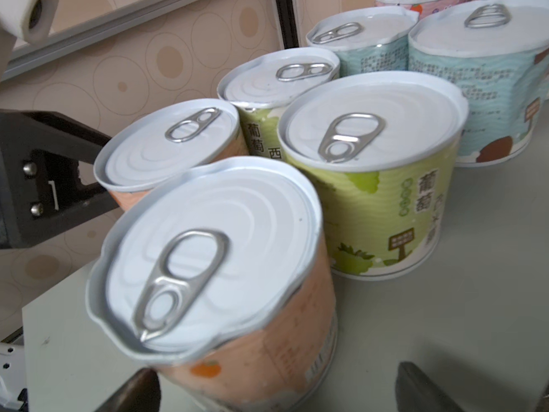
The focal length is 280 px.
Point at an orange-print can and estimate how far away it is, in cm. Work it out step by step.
Pixel: (190, 133)
Edge pixels: (97, 181), (238, 116)
Size in the image = sqrt((238 - 97)**2 + (181 - 116)**2) = 155 px
True size ~ 7.2 cm
Distance = focal length * true size / size in the image = 280 * 7.2 / 155 = 13.0 cm
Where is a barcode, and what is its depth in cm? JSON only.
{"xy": [323, 358], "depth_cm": 10.4}
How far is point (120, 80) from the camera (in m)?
0.569
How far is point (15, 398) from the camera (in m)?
0.337
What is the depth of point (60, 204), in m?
0.181
